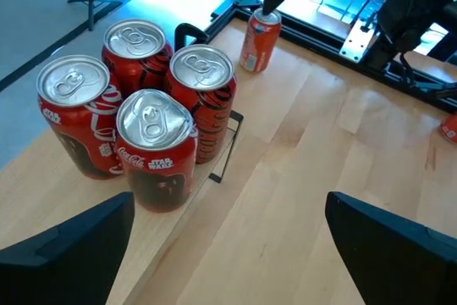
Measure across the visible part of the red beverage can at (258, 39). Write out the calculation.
Physical span ~ 5.9 cm
Edges: (245, 36), (274, 43)
Span in pixels = sqrt((274 - 245)**2 + (43 - 36)**2) = 30 px
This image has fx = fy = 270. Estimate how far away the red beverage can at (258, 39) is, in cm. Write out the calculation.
Distance = focal length * physical span / span in pixels = 270 * 5.9 / 30 = 53.1 cm
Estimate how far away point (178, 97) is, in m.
0.224
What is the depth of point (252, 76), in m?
0.614
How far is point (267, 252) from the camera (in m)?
0.423
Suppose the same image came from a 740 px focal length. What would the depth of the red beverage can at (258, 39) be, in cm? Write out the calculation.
Distance = focal length * physical span / span in pixels = 740 * 5.9 / 30 = 145.5 cm
